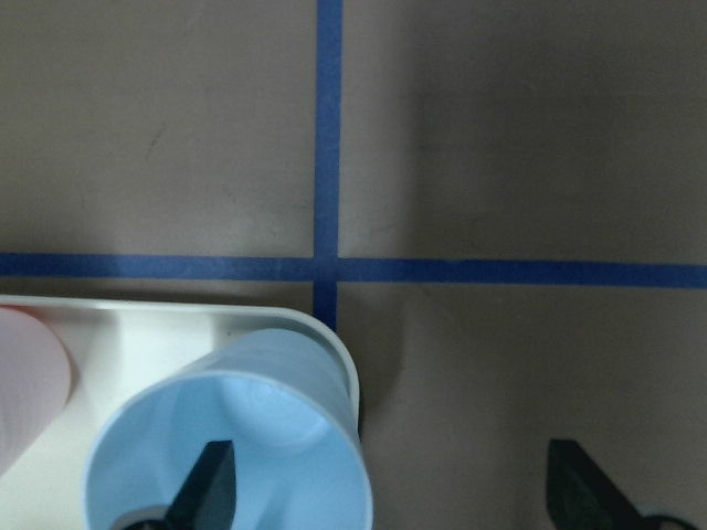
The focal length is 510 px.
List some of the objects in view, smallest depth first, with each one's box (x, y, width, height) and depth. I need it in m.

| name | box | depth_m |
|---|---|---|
| pink cup | [0, 308, 71, 167] | 0.187 |
| white tray | [0, 295, 359, 235] | 0.214 |

